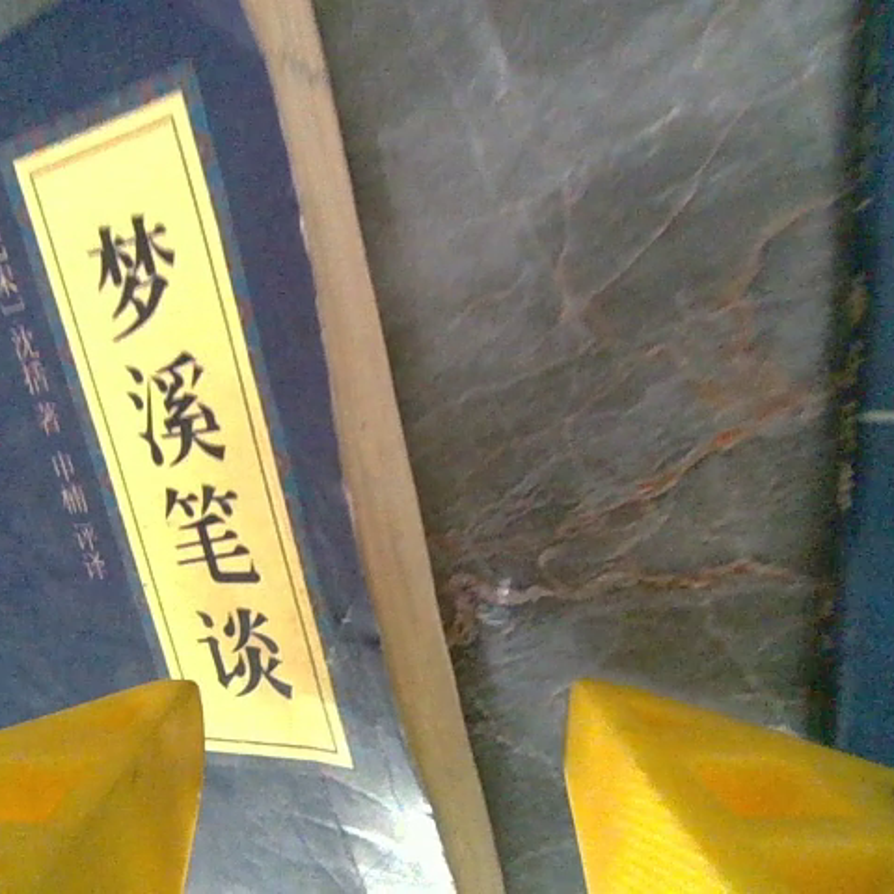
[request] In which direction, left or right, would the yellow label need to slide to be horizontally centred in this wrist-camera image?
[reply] right
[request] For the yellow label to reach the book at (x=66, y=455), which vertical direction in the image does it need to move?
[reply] down
